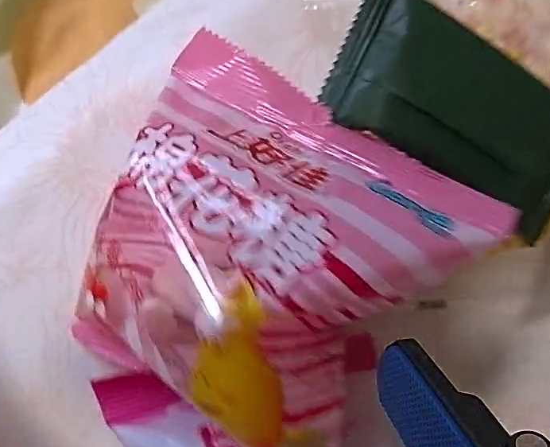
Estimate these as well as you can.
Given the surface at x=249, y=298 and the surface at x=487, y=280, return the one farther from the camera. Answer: The surface at x=487, y=280, by depth.
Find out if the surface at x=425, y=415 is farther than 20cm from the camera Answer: No.
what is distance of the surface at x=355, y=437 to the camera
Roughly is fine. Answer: It's roughly 15cm from the lens.
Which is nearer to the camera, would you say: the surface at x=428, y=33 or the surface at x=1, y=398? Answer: The surface at x=428, y=33 is closer to the camera.
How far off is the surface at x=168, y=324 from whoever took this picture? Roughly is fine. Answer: 12cm from the camera.
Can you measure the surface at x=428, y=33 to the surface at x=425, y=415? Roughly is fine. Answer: 10cm
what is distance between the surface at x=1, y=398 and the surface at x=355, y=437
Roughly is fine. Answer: Roughly 13cm.
